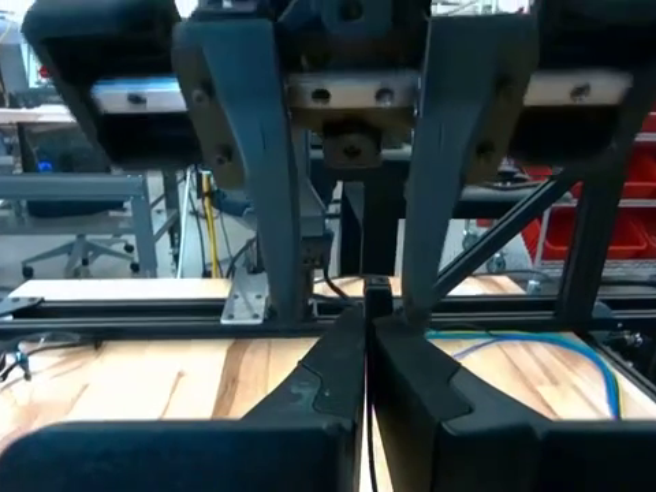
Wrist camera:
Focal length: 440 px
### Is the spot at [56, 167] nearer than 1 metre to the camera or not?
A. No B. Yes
A

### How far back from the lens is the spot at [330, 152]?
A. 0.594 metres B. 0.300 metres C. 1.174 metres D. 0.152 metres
D

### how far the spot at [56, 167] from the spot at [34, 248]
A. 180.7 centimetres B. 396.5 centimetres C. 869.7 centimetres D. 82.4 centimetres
D

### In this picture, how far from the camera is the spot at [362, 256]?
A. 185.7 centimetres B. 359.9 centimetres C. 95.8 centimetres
C

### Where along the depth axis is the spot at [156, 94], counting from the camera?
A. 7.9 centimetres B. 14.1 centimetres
B

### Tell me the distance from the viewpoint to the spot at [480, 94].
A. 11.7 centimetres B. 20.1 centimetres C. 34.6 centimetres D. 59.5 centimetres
A

